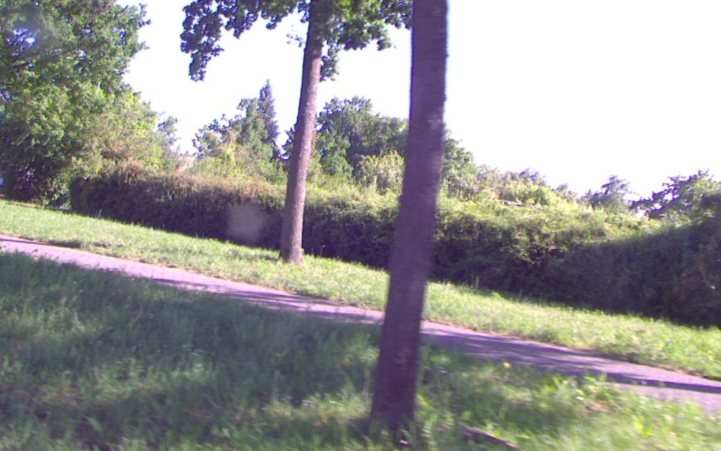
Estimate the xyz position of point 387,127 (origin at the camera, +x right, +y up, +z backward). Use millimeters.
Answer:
(2809, 10267, -72548)

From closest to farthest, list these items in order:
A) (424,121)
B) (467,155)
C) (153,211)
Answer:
(424,121)
(153,211)
(467,155)

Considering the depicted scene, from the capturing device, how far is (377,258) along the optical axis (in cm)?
1785

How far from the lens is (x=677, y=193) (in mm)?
48080

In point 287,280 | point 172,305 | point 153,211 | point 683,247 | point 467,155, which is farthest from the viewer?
point 467,155

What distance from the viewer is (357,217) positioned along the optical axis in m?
18.4

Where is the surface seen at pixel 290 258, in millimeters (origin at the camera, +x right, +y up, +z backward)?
(-1414, -621, -13178)

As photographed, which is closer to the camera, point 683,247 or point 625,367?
point 625,367

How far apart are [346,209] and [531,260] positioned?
5877 mm

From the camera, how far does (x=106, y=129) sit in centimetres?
2849

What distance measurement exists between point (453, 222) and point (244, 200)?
7917mm

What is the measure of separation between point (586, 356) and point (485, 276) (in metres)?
7.75

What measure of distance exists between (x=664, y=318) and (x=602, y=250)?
2.58 metres

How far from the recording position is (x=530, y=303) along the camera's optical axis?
12.8 m

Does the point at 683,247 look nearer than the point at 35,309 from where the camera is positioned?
No

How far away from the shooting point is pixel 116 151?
28438mm

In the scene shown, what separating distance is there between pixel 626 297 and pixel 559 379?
8719 mm

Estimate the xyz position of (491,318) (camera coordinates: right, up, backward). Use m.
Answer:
(1.89, -1.29, -9.76)

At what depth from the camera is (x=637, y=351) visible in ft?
28.7

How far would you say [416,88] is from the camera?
378cm

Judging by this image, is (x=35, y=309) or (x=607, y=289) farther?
(x=607, y=289)

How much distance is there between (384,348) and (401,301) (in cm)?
262

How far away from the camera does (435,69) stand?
3.74 m
